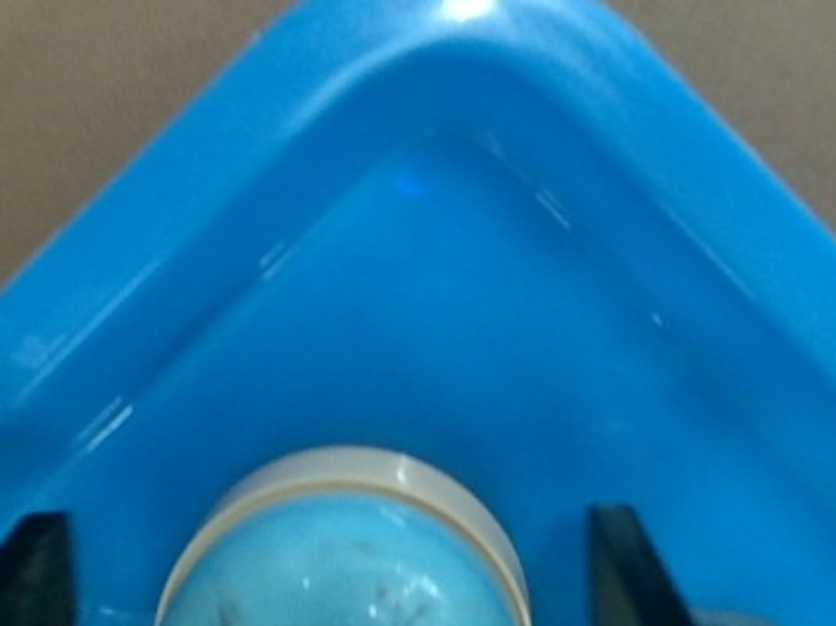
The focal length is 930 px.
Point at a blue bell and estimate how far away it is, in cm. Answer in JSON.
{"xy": [339, 622], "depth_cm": 13.0}
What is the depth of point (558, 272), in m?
0.16
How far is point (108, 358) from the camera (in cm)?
14.3
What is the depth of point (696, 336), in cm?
15.5
